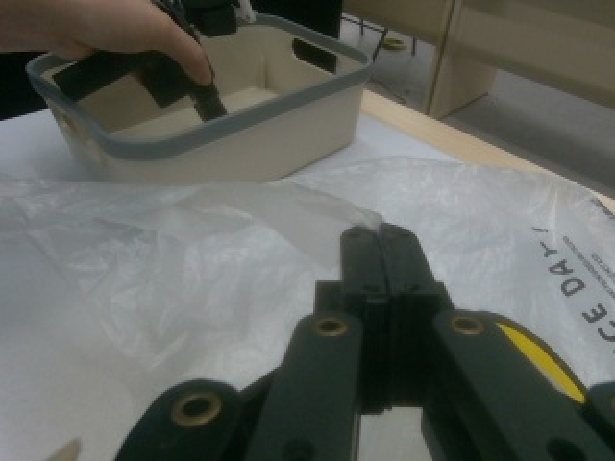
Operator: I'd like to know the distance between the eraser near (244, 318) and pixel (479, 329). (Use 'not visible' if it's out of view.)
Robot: not visible
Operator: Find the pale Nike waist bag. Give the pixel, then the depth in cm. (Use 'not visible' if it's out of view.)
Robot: not visible
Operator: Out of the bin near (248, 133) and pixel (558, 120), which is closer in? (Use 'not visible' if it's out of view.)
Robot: The bin near (248, 133)
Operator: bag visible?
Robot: Yes
